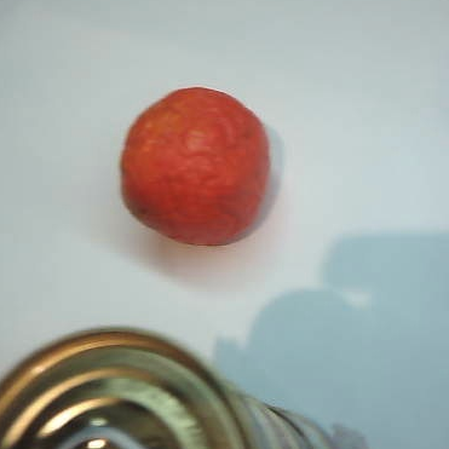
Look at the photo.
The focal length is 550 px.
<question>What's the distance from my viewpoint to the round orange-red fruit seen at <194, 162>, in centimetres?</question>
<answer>23.4</answer>
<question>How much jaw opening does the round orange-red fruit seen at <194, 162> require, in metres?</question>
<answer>0.068</answer>
